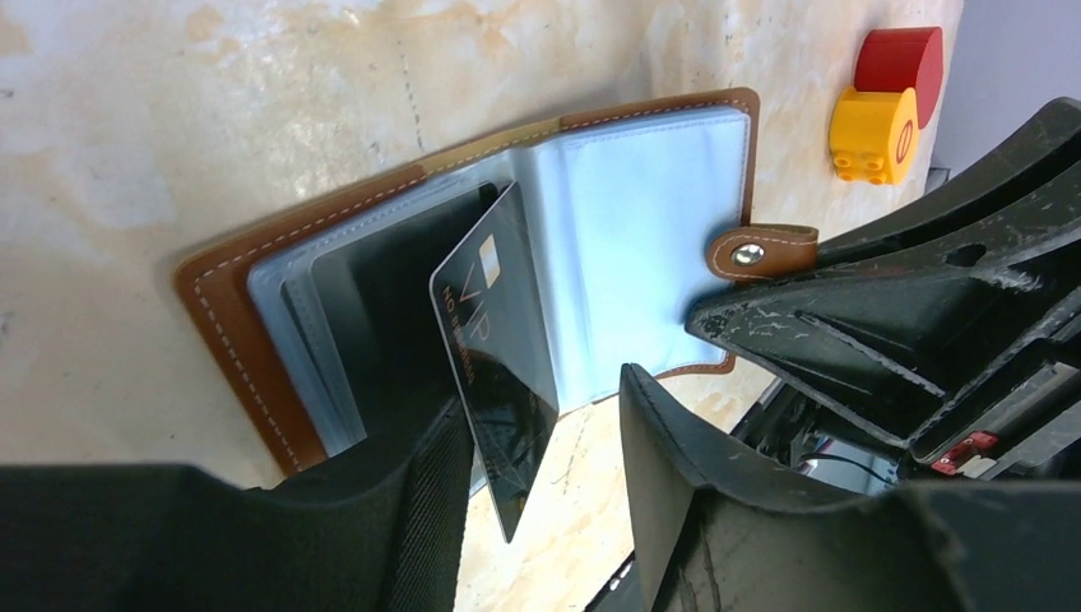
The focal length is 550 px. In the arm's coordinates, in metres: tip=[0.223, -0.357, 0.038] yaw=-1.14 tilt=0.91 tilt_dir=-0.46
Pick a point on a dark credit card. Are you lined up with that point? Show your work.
Dark credit card: at (499, 333)
Spot straight below the gripper: (523, 365)
Gap right in the picture ~ -0.011 m
Gap up in the picture ~ 0.014 m
Picture right, in the arm's axes = (cos(yaw), sin(yaw)) = (cos(-1.14), sin(-1.14)) = (0.418, -0.909)
Picture up, in the arm's axes = (-sin(yaw), cos(yaw)) = (0.909, 0.418)
Move = gap right * picture right + gap up * picture up = -0.011 * (0.418, -0.909) + 0.014 * (0.909, 0.418) = (0.008, 0.016) m
New position = tip + move = (0.223, -0.357) + (0.008, 0.016) = (0.231, -0.341) m
Length of the move = sqrt(0.008**2 + 0.016**2) = 0.018 m
Lined up (within 0.02 m)? 0.018 < 0.02, so yes
